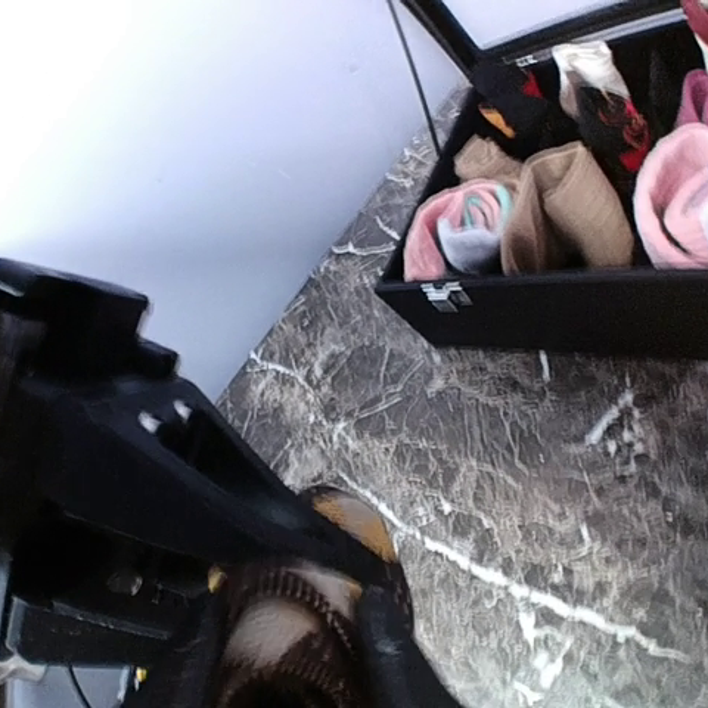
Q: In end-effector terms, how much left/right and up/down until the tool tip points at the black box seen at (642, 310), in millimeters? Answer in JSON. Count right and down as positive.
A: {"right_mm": 172, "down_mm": -18}
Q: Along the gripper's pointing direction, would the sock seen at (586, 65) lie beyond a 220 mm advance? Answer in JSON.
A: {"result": true}
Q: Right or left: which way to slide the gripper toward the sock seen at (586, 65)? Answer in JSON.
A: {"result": "right"}
